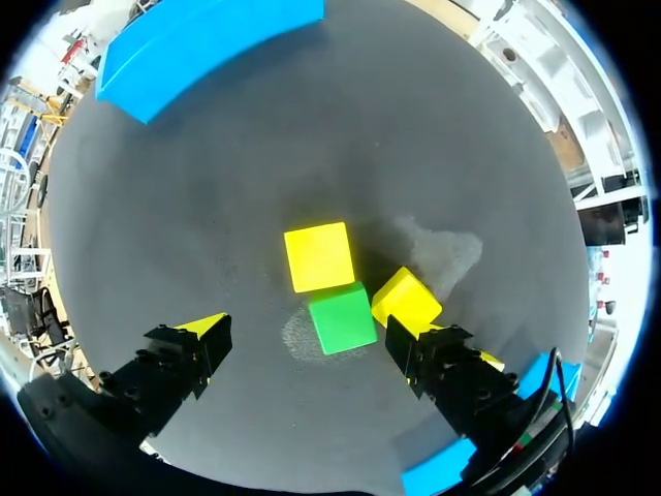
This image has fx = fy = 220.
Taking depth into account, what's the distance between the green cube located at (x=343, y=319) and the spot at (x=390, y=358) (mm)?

roughly 59 millimeters

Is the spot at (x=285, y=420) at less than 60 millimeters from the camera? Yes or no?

no

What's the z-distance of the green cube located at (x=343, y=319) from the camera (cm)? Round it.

roughly 10 centimeters

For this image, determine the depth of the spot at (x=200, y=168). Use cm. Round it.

roughly 13 centimeters

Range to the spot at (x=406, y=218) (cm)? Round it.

roughly 13 centimeters

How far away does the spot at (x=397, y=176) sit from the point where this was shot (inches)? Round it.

roughly 5 inches

